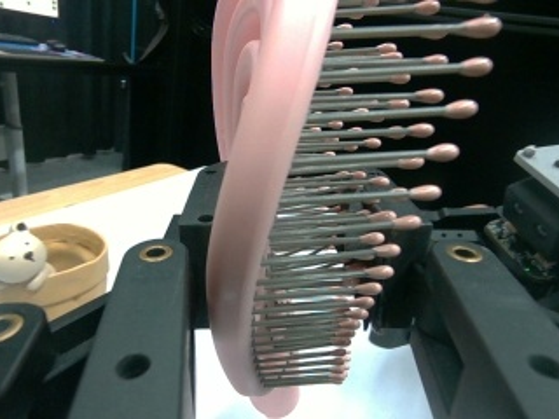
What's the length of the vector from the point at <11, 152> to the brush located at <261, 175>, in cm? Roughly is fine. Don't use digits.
one hundred ninety-one centimetres
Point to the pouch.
not in this picture
